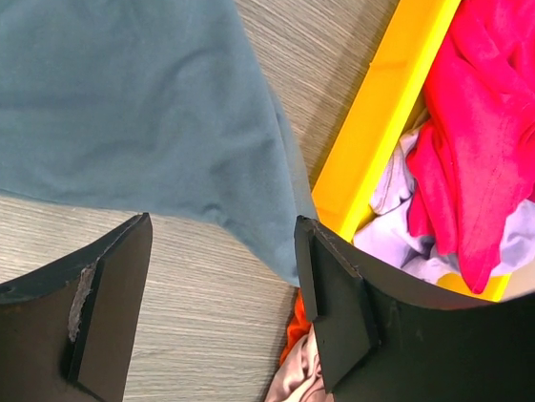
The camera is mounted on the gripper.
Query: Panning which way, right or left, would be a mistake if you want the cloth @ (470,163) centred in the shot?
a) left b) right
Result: a
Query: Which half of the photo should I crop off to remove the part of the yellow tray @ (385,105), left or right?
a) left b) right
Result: b
